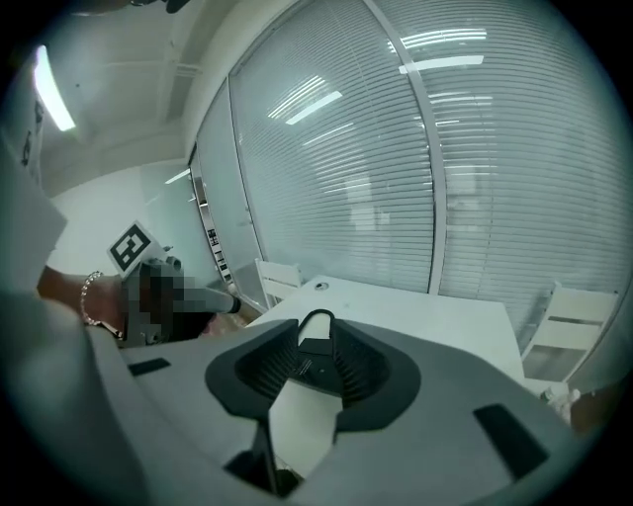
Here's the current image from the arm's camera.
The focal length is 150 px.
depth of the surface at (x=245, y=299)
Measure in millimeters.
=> 1874
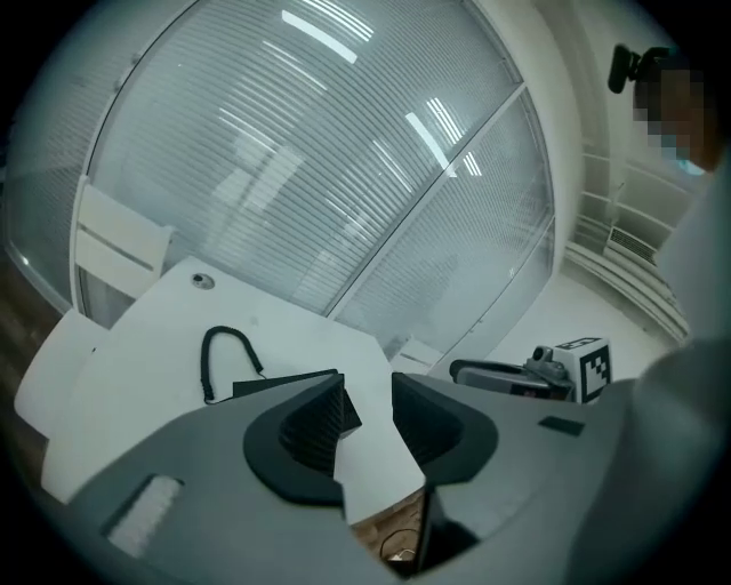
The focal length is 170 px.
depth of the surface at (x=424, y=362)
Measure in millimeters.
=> 1021
